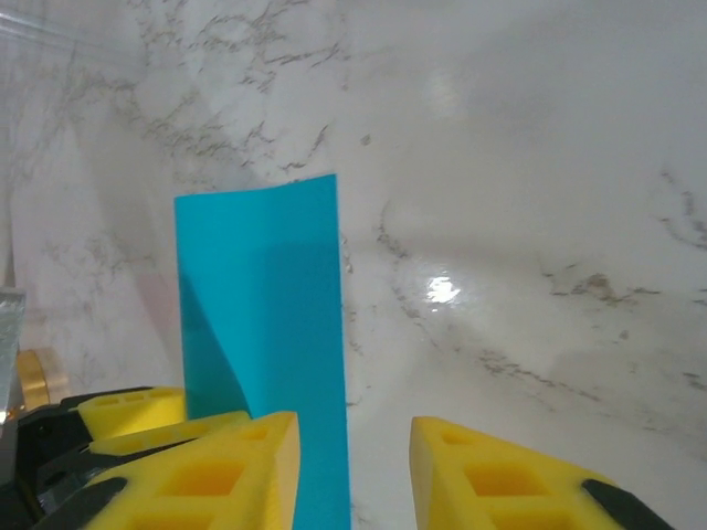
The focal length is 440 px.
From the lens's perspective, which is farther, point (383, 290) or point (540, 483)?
point (383, 290)

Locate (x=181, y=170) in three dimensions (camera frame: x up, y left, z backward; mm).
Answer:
(53, 93, -235)

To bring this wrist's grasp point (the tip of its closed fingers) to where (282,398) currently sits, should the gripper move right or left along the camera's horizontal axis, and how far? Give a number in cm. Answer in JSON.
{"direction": "left", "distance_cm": 3.0}

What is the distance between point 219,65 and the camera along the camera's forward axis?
0.672 ft

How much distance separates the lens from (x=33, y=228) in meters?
0.465

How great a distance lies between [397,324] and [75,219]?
0.338 m

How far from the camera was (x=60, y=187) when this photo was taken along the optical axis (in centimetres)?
39.1

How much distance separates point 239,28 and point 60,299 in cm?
34.2

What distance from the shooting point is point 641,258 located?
95 millimetres

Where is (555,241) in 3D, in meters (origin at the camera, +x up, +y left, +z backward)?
(0.007, -0.050, -0.107)

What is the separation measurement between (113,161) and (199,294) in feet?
0.536

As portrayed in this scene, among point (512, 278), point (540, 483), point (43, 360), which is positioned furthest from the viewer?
point (43, 360)

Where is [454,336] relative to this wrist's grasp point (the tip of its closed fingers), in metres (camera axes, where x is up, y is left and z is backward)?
(0.016, -0.029, -0.035)

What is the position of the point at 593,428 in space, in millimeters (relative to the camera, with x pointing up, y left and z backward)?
(-39, -58, -103)

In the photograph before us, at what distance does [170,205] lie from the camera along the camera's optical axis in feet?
0.803

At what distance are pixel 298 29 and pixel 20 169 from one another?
48.4 cm

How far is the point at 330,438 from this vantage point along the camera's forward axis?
0.539 feet

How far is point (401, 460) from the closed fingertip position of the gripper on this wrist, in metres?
0.059

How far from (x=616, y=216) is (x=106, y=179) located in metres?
0.324

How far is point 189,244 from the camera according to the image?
0.202 meters

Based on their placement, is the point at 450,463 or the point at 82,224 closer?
the point at 450,463

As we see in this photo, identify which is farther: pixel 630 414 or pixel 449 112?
pixel 449 112

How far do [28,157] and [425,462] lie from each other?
554mm

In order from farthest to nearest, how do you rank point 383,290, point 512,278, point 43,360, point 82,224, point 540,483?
point 43,360 > point 82,224 > point 383,290 > point 512,278 > point 540,483

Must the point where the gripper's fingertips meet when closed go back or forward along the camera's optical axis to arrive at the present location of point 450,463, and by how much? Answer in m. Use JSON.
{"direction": "back", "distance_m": 0.024}

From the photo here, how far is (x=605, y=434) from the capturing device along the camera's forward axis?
102 millimetres

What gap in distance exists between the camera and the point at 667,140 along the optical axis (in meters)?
0.091
